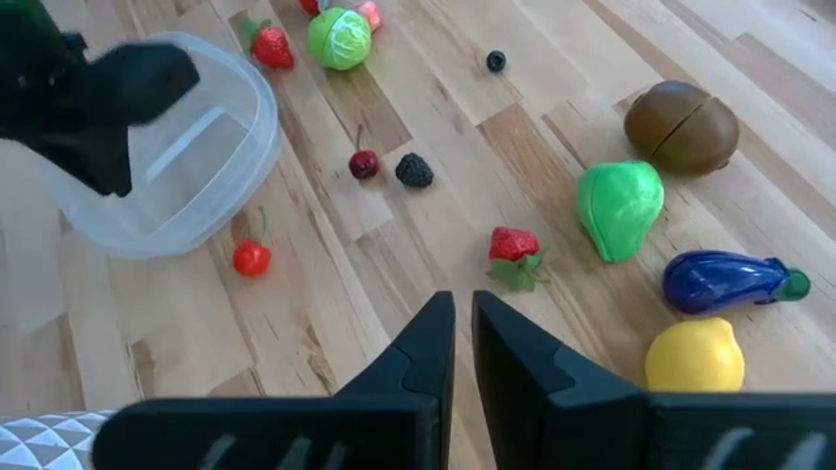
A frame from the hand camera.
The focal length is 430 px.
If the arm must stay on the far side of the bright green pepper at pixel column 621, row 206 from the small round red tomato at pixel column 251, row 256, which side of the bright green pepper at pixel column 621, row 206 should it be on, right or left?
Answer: Right
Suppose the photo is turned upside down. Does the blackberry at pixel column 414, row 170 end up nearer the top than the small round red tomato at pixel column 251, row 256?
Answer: No
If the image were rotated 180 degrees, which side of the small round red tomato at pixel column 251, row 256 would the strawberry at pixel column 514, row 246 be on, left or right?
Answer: Left
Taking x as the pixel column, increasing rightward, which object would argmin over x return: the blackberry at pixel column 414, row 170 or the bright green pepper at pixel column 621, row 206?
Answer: The blackberry
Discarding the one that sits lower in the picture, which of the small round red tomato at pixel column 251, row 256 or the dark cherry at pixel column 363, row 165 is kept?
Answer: The dark cherry
